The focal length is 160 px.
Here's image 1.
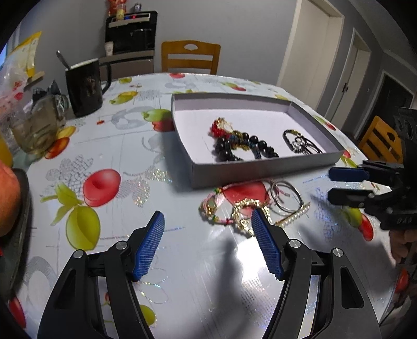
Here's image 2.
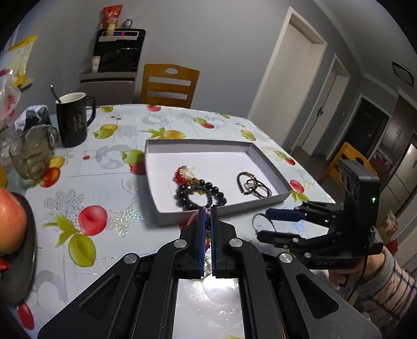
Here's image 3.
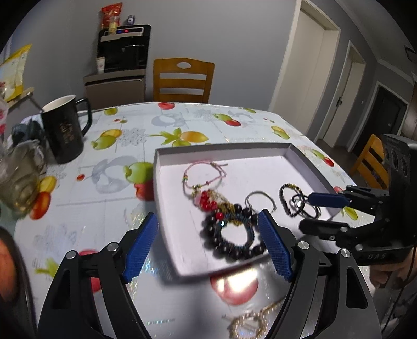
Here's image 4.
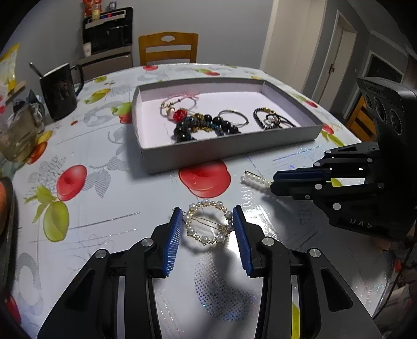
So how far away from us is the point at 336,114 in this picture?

266.4 centimeters

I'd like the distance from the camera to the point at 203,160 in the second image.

38.0 centimeters

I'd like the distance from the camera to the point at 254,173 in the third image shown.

28.6 centimeters

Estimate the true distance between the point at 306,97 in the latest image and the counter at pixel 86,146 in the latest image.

61.5 centimeters

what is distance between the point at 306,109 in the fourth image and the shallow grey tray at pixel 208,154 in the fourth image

23.1 centimeters

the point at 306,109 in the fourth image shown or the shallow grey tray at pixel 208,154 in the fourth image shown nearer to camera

the shallow grey tray at pixel 208,154 in the fourth image shown

